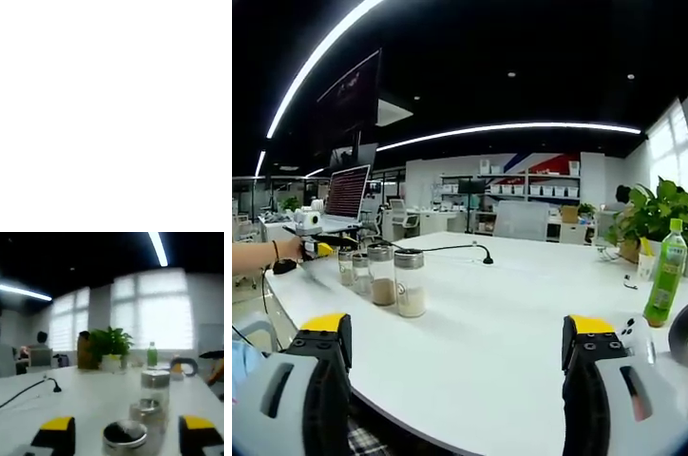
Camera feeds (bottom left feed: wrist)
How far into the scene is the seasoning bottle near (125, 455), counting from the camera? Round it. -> Approx. 8 cm.
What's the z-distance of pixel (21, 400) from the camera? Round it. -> Approx. 38 cm.
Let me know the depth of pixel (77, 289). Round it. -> Approx. 369 cm.
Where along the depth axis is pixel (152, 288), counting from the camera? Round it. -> Approx. 262 cm.
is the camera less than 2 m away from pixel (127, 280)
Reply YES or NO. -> NO.
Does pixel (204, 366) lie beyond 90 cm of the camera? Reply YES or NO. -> YES.
